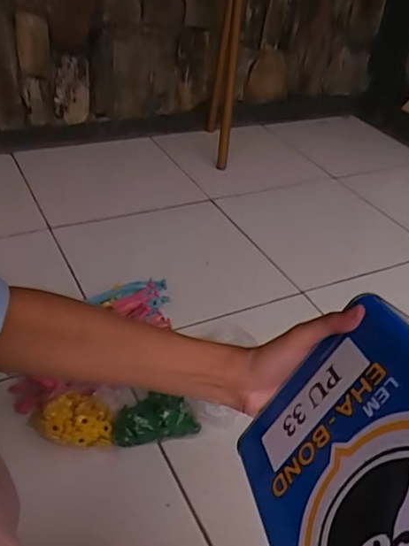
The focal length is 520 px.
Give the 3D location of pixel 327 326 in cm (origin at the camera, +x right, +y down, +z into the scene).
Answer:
(8.8, 3.8, 36.6)

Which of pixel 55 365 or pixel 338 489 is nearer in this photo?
pixel 338 489

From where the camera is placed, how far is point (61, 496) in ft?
2.117

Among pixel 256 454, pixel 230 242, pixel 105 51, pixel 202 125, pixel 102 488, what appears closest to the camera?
pixel 256 454

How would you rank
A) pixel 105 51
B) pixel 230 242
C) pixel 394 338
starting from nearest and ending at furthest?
pixel 394 338 < pixel 230 242 < pixel 105 51

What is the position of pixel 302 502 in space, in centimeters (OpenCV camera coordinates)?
(6.2, 14.4, 32.0)

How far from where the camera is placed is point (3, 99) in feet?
4.144

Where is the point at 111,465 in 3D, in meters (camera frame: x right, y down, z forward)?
(-0.125, 0.259, 0.693)

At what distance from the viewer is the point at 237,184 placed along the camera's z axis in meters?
1.273

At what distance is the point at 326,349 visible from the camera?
1.210 feet

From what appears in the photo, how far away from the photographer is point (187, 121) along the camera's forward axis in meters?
1.432

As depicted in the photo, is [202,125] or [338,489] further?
[202,125]

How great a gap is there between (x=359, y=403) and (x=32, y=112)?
1201 millimetres

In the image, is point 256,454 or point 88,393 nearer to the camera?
point 256,454

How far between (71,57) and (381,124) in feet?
3.012

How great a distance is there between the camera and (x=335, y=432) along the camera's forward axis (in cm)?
32.1

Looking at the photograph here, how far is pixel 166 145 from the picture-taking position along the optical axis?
1381mm

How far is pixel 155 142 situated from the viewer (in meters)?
1.392

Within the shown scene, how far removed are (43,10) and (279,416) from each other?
1.156 m

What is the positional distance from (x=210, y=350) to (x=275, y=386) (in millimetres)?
56

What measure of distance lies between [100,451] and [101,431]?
32mm

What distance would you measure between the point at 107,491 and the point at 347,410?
0.444 m

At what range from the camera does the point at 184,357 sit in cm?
39.8
